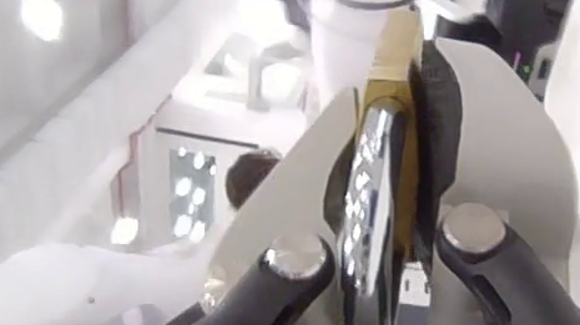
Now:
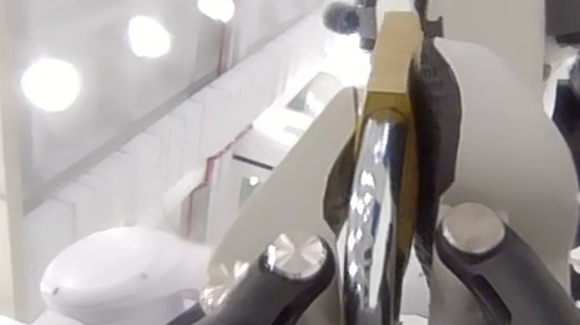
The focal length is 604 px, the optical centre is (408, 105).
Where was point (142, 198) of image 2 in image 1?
[66, 186]
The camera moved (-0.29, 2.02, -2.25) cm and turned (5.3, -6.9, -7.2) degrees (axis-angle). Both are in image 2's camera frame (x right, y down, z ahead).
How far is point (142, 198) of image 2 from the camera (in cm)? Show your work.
In image 1: (66, 186)
Lens distortion: too large to triangulate
Estimated depth ≈ 519.7 cm
